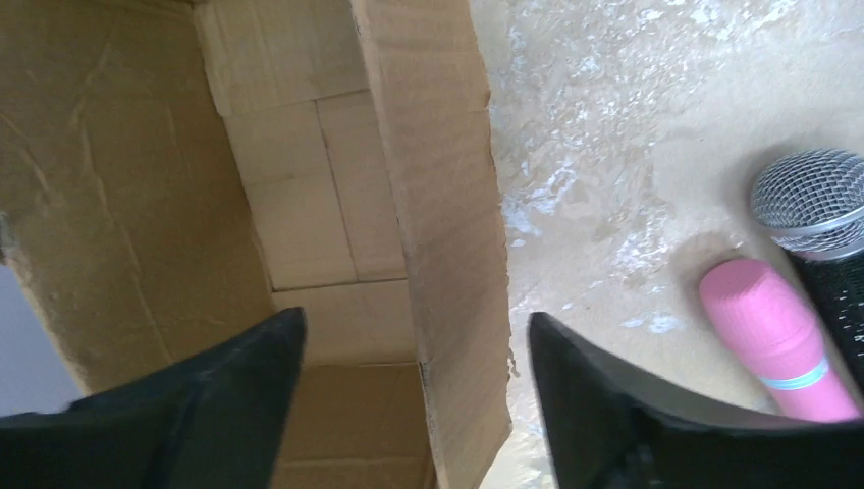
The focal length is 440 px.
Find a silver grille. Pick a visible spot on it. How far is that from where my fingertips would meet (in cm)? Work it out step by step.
Where the fingertips would meet: at (415, 319), depth ≈ 14.8 cm
Silver grille: at (808, 188), depth ≈ 20.2 cm
Ahead = object depth - fingertip depth = 20.2 - 14.8 = 5.4 cm
Right of the fingertips ≈ 18.0 cm
Down from the fingertips ≈ -5.1 cm
Straight-line distance = √(ahead² + right² + down²) = √(5.4² + 18.0² + (-5.1)²) = 19.5 cm
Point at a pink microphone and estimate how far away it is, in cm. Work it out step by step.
Position in the image: (766, 323)
Edges: (752, 371), (815, 317)
Size in pixels = √((815 - 752)² + (371 - 317)²) = 83 px
Real size ≈ 4.2 cm
Distance from the camera = focal length · real size / size in pixels = 440 · 4.2 / 83 = 22.3 cm
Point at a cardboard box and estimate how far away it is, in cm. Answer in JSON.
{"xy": [316, 94], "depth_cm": 25.8}
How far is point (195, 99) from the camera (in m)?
0.25
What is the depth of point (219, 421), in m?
0.09
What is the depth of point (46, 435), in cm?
4.9
